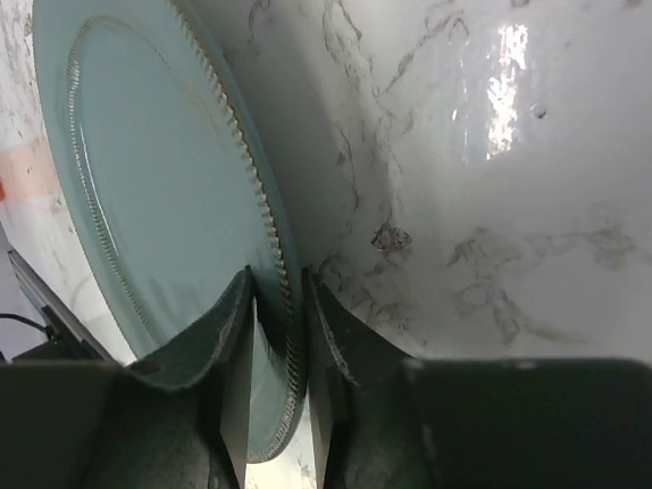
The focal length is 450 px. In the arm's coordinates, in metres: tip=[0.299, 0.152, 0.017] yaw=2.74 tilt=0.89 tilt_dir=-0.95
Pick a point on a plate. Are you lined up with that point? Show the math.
Plate: at (153, 173)
Going straight down, the gripper lands at: (280, 281)
Offset right in the image ≈ -0.083 m
Offset up in the image ≈ 0.017 m
Image right, in the arm's axes = (cos(yaw), sin(yaw)) = (cos(2.74), sin(2.74)) = (-0.920, 0.391)
Image up, in the arm's axes = (-sin(yaw), cos(yaw)) = (-0.391, -0.920)
Move = offset right * image right + offset up * image up = -0.083 * (-0.920, 0.391) + 0.017 * (-0.391, -0.920) = (0.070, -0.048) m
Goal = tip + move = (0.299, 0.152) + (0.070, -0.048) = (0.369, 0.104) m
Length of the move = sqrt(0.070^2 + (-0.048)^2) = 0.085 m
Lined up (within 0.02 m)? 0.085 >= 0.02, so no
